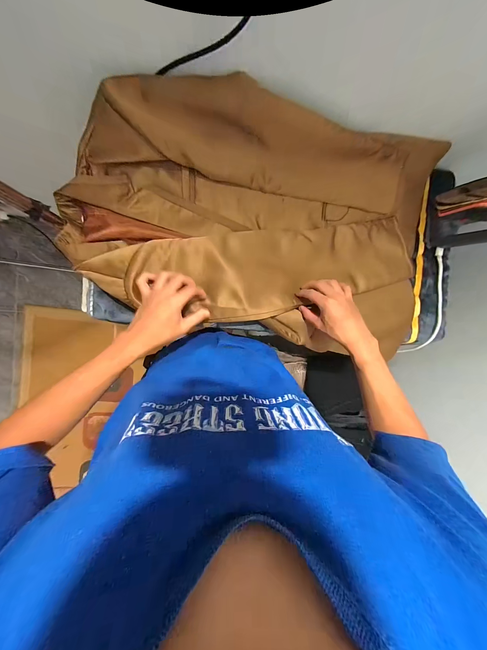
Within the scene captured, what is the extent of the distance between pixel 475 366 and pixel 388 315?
201 millimetres

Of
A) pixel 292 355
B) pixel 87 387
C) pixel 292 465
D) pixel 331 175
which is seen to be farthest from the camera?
pixel 292 355

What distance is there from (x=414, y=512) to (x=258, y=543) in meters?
0.150

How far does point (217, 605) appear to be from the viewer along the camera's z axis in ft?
0.404

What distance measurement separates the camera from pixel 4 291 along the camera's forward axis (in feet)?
4.046

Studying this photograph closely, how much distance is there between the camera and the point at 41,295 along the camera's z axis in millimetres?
1253

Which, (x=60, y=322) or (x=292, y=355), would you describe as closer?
(x=292, y=355)

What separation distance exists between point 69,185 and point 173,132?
20.8 centimetres

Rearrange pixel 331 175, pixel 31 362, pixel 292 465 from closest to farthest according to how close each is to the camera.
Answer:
pixel 292 465 < pixel 331 175 < pixel 31 362

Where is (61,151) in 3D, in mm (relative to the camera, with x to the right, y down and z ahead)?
(-328, -310, 415)

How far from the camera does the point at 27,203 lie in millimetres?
329

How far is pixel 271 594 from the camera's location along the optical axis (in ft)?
0.430

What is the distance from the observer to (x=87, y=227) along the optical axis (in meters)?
0.429

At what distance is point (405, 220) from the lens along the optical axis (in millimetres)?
508

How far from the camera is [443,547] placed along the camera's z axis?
173 mm

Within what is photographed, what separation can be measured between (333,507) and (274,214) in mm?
476

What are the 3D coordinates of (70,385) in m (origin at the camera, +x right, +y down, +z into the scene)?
(-0.233, 0.082, 0.311)

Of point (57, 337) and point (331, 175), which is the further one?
point (57, 337)

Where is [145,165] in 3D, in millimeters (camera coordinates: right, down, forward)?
(-179, -291, 424)

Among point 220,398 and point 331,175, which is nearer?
point 220,398

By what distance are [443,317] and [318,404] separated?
56.8 centimetres

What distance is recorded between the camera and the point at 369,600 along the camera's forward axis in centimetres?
13.2

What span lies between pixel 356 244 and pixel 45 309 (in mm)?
1538
